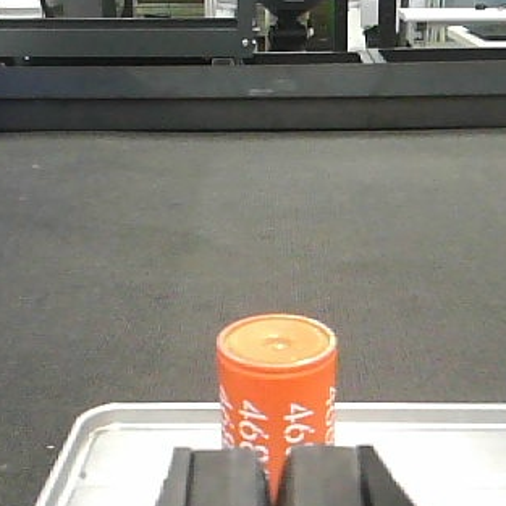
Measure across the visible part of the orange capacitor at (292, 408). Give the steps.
Actual span ≈ 4.2 cm
Endpoints: (222, 408), (333, 408)
Span in the image = 333 - 222 = 111 px
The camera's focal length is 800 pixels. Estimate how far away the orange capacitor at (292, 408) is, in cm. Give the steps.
Depth = focal length · actual span / span in the image = 800 · 4.2 / 111 = 30.3 cm
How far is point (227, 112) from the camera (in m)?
0.987
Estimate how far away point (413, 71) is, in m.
0.955
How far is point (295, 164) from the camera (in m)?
0.852
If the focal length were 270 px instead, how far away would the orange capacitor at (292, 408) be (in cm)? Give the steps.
Depth = focal length · actual span / span in the image = 270 · 4.2 / 111 = 10.2 cm
